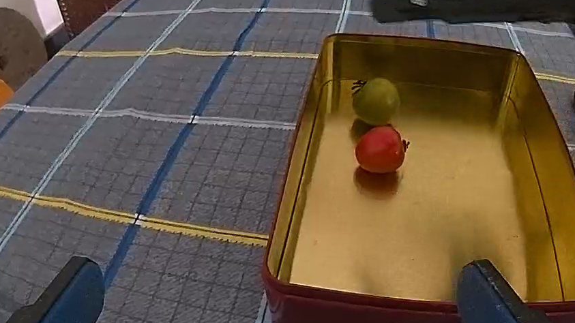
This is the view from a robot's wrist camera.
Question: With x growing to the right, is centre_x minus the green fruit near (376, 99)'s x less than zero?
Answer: yes

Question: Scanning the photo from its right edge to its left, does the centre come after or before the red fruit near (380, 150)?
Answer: after

